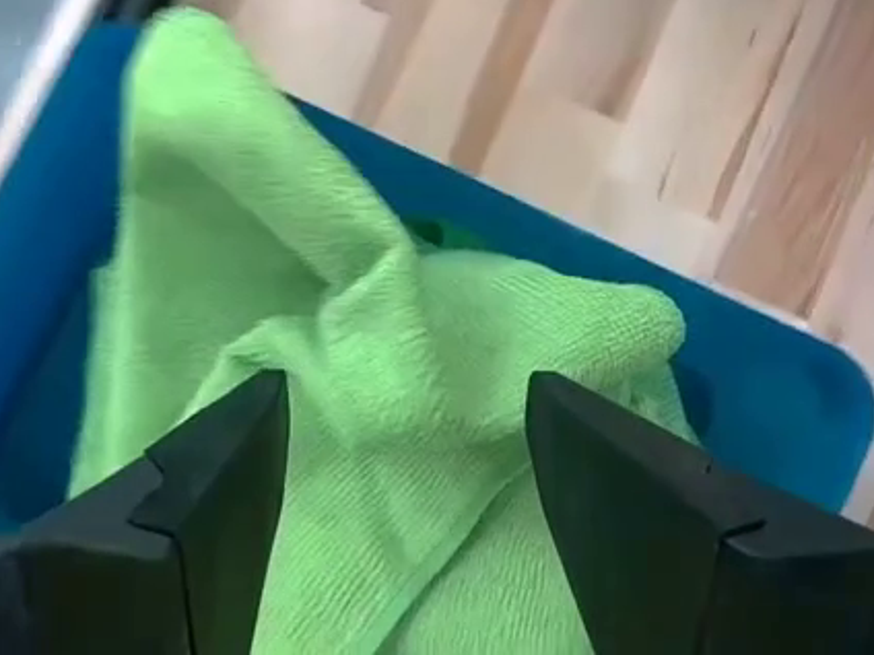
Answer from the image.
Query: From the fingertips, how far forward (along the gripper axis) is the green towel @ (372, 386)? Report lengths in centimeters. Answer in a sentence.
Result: In the gripper's forward direction, the gap from the tips to the green towel @ (372, 386) measures 3 cm.
